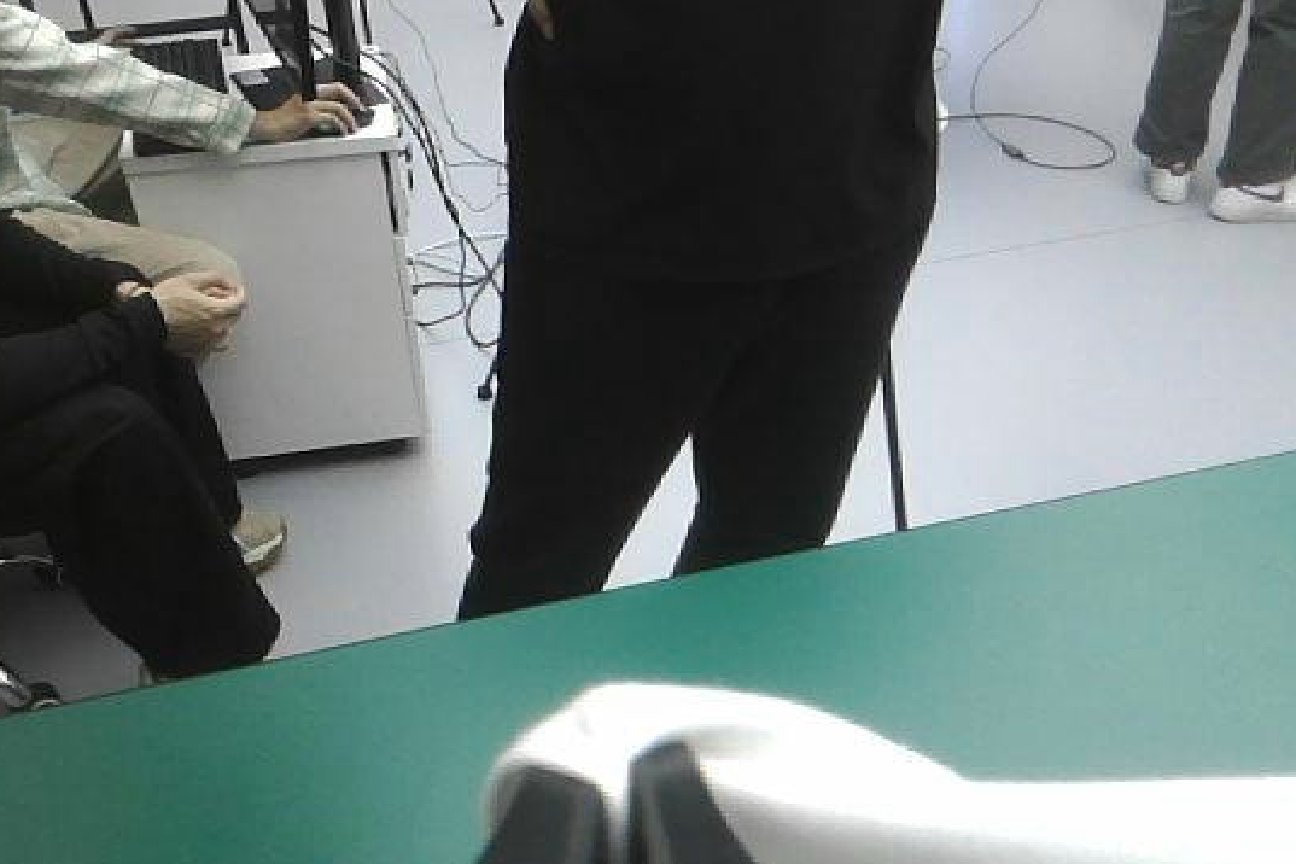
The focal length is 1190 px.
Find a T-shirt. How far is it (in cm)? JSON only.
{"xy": [705, 136], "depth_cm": 83.1}
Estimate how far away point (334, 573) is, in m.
2.073
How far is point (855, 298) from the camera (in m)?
1.010
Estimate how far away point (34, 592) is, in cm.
214.2
